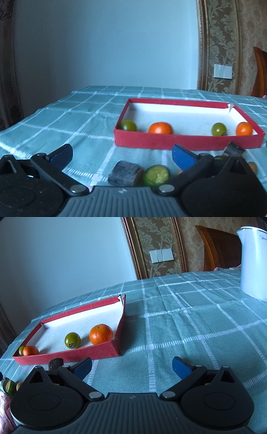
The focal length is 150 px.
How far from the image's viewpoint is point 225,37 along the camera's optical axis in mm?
822

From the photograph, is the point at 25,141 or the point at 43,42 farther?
the point at 43,42

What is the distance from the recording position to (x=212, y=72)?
0.89m

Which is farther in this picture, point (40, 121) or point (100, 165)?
point (40, 121)

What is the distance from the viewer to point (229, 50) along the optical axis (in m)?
0.85

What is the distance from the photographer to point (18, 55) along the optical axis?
75.5 cm

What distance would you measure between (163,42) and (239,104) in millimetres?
575

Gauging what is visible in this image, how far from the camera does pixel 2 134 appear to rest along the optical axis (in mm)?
256

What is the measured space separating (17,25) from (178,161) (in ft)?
3.85

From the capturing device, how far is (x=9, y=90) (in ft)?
2.48

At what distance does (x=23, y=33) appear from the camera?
0.72 meters

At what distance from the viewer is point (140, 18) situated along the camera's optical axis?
2.649 ft

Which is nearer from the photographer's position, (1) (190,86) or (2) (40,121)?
(2) (40,121)

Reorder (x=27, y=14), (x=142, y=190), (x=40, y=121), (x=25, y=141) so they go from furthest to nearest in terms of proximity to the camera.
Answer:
(x=27, y=14) → (x=40, y=121) → (x=25, y=141) → (x=142, y=190)

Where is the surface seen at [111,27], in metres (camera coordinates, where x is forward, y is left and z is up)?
(0.809, 0.128, 0.487)

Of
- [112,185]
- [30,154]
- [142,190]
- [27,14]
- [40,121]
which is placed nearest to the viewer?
[142,190]

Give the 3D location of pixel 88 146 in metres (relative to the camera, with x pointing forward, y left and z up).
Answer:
(0.258, 0.080, -0.069)

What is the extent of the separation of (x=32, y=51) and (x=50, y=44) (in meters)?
0.14

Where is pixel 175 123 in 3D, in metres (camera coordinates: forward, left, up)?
(0.347, -0.100, -0.035)

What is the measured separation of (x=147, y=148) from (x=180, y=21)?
89.6cm

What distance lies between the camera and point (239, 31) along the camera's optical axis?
2.677 feet

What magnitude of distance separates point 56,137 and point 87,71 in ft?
2.21

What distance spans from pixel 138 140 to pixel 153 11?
863 millimetres
